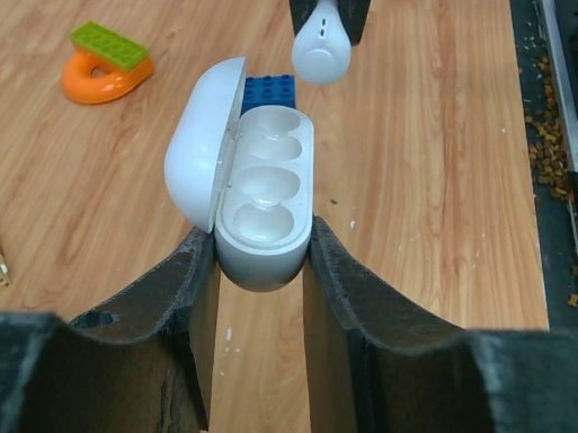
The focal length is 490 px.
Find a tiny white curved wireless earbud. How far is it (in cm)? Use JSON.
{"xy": [321, 43], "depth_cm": 12.4}
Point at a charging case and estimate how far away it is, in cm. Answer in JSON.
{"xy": [238, 161], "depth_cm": 12.9}
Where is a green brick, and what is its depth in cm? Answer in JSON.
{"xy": [96, 38], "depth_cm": 51.6}
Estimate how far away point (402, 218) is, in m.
0.38
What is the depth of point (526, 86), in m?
0.48
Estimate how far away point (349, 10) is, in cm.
12.5
